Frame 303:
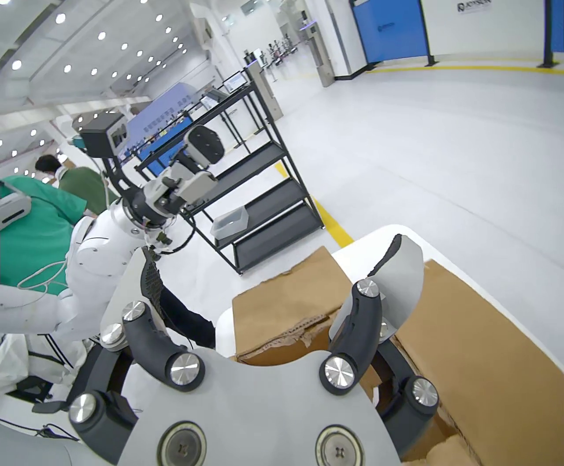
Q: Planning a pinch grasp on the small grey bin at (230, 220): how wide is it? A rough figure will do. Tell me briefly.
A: 0.3 metres
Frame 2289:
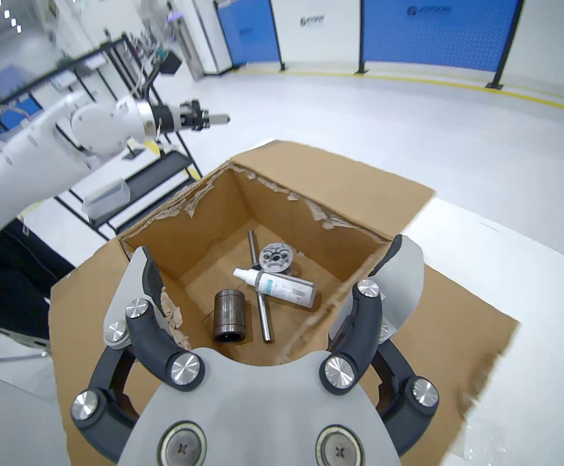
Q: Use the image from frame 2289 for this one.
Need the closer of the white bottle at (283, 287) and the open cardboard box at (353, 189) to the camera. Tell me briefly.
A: the open cardboard box
